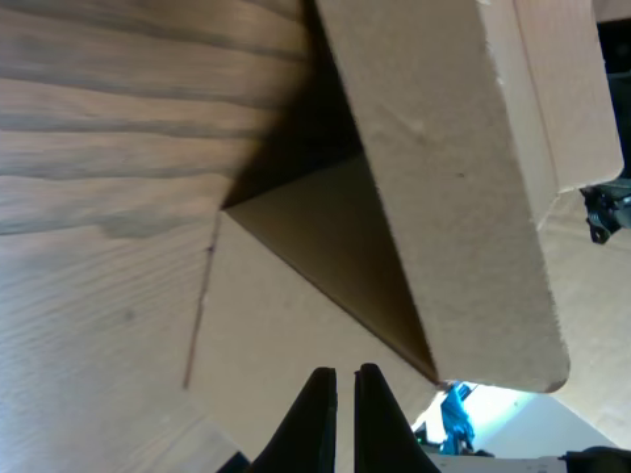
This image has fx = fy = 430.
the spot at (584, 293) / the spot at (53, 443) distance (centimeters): 89.4
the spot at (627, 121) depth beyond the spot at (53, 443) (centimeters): 11.3
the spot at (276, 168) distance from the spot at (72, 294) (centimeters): 8.5
